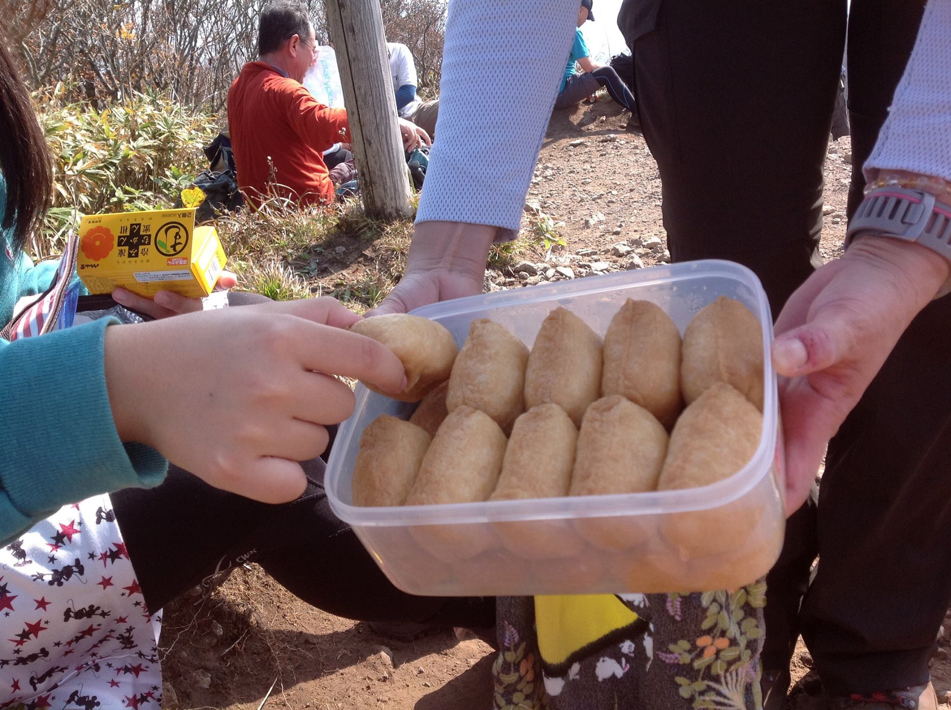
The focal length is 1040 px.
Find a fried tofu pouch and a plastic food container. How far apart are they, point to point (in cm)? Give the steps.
Fried tofu pouch: at (707, 464), depth ≈ 49.8 cm
Plastic food container: at (599, 519), depth ≈ 49.3 cm
Offset in the image plane ≈ 5.9 cm
Depth offset = 49.8 − 49.3 = 0.5 cm
Straight-line distance = √(offset in the image plane² + depth offset²) = √(5.9² + 0.5²) = 5.9 cm
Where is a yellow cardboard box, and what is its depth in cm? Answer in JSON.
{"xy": [148, 253], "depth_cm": 78.4}
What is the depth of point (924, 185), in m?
0.57
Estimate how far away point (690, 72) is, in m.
0.71
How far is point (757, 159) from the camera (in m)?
0.71
